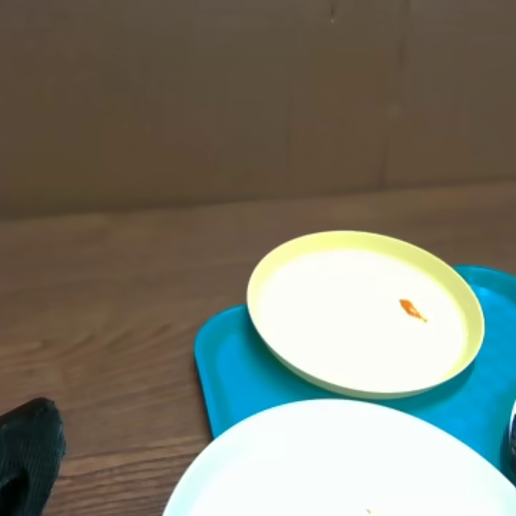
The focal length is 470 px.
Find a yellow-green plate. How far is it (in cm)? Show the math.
Pixel: (364, 310)
Edge pixels: (248, 286), (480, 344)
Size in pixels = sqrt((480 - 248)**2 + (344 - 286)**2) = 239 px
Real size ~ 18.0 cm
Depth = focal length * real size / size in pixels = 470 * 18.0 / 239 = 35.4 cm
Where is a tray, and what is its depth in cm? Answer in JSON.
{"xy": [234, 366], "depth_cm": 34.6}
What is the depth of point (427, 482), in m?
0.250
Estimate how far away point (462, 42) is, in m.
0.591
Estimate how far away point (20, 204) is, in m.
0.571
